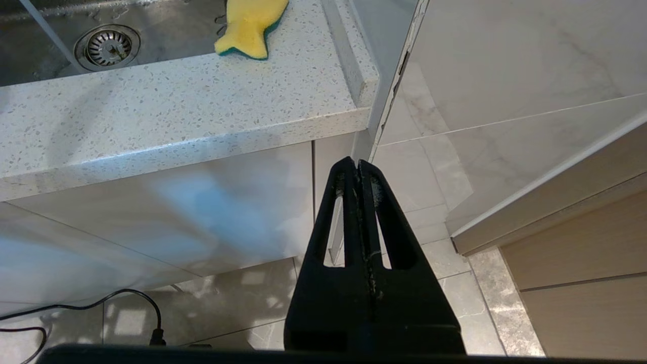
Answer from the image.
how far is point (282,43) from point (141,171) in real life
approximately 19 cm
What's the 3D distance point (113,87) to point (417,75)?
approximately 29 cm
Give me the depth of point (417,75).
approximately 26 cm
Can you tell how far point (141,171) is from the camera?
approximately 32 cm
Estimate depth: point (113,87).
approximately 32 cm
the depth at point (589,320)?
approximately 82 cm
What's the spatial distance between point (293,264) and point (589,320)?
approximately 80 cm
